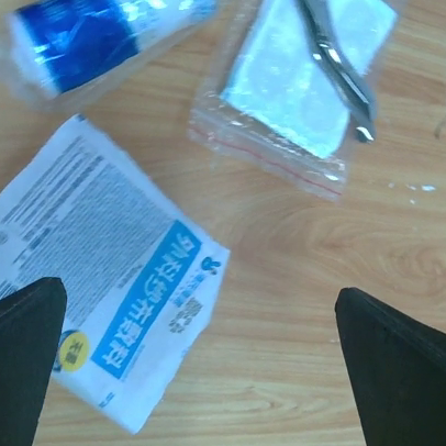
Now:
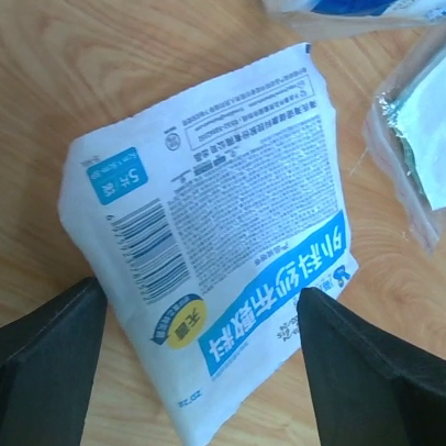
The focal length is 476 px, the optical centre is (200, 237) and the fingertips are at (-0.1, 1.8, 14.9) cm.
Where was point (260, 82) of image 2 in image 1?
[48, 165]
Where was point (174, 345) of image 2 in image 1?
[70, 369]
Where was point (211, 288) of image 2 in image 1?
[84, 320]
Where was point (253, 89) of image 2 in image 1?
[45, 172]
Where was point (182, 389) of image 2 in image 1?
[95, 395]
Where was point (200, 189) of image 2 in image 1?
[41, 257]
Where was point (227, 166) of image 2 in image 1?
[56, 232]
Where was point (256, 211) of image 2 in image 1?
[98, 252]
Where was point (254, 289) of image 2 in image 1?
[129, 306]
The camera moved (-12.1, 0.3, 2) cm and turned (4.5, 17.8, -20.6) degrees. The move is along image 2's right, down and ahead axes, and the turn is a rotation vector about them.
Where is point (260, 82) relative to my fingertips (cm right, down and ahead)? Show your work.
In image 1: (48, 165)
Lens distortion: small
Corrected for the turn = (48, 165) rotated by (-4.5, -17.8, 20.6) degrees = (-96, 110)
Disparity in x = -96 - 260 = -356 px
Pixels from centre = -96 - 200 = -296 px
Depth = (focal length * move right - pixels from centre * move ahead) / disparity = (476 * (-12.1) - (-296) * 2) / (-356) = (-5759.6 - (-592)) / (-356) = -5167.6 / (-356) = 14.5 cm
Right of the camera = (x - centre x) * depth / focal length = (260 - 200) * 14.5 / 476 = 1.8 cm
Down from the camera = (y - centre y) * depth / focal length = (82 - 237) * 14.5 / 476 = -4.7 cm
From the fingertips = (right, down, depth) - fingertips = (1.8, -4.7, 14.5) - (-0.1, 1.8, 14.9) = (1.9, -6.5, -0.4) cm
Is that point where the fingertips would close? no
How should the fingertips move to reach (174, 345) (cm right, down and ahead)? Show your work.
In image 1: (70, 369)
Lens distortion: small
Corrected for the turn = (70, 369) rotated by (-4.5, -17.8, 20.6) degrees = (-169, 341)
Disparity in x = -169 - 174 = -343 px
Pixels from centre = -169 - 200 = -369 px
Depth = (focal length * move right - pixels from centre * move ahead) / disparity = (476 * (-12.1) - (-369) * 2) / (-343) = (-5759.6 - (-738)) / (-343) = -5021.6 / (-343) = 14.6 cm
Right of the camera = (x - centre x) * depth / focal length = (174 - 200) * 14.6 / 476 = -0.8 cm
Down from the camera = (y - centre y) * depth / focal length = (345 - 237) * 14.6 / 476 = 3.3 cm
From the fingertips = (right, down, depth) - fingertips = (-0.8, 3.3, 14.6) - (-0.1, 1.8, 14.9) = (-0.7, 1.5, -0.3) cm
Is that point where the fingertips would close? yes
